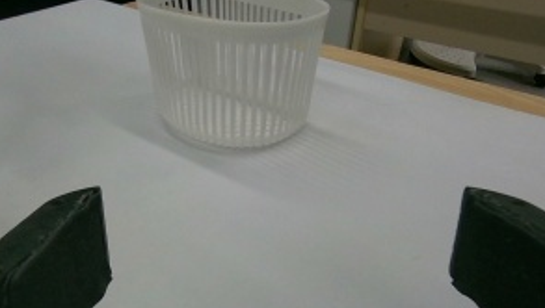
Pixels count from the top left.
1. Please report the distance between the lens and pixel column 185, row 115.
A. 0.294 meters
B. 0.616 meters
A
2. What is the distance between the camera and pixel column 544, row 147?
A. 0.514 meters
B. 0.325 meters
B
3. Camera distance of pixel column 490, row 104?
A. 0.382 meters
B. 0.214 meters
A
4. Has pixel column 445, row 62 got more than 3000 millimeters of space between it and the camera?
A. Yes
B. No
B
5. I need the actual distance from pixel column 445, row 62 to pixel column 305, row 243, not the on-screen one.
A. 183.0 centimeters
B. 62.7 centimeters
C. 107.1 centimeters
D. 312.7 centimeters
A
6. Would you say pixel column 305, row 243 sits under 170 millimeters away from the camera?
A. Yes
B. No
B
